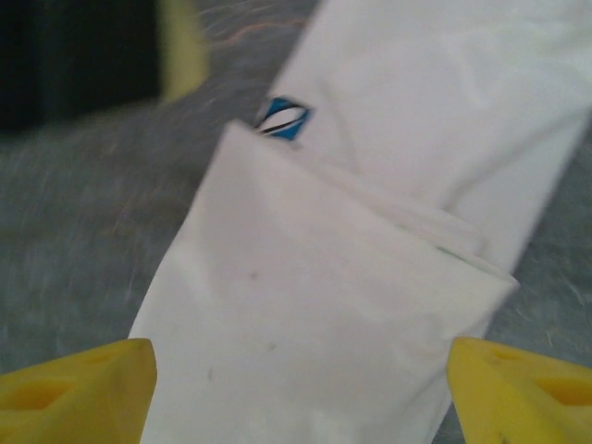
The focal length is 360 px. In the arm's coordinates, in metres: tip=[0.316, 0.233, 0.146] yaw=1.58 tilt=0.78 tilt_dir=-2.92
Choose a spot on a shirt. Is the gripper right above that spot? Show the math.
Shirt: pixel (351, 277)
Going straight down, the gripper lands at: (344, 343)
Error right in the image ≈ 0.006 m
Error up in the image ≈ 0.036 m
Image right, in the arm's axes = (cos(yaw), sin(yaw)) = (cos(1.58), sin(1.58)) = (-0.009, 1.000)
Image up, in the arm's axes = (-sin(yaw), cos(yaw)) = (-1.000, -0.009)
Move = error right · image right + error up · image up = 0.006 · (-0.009, 1.000) + 0.036 · (-1.000, -0.009) = (-0.036, 0.006) m
Target = tip + move = (0.316, 0.233) + (-0.036, 0.006) = (0.280, 0.239) m
Distance to move = √((-0.036)² + 0.006²) = 0.036 m
Lined up (within 0.02 m)? 0.036 ≥ 0.02, so no
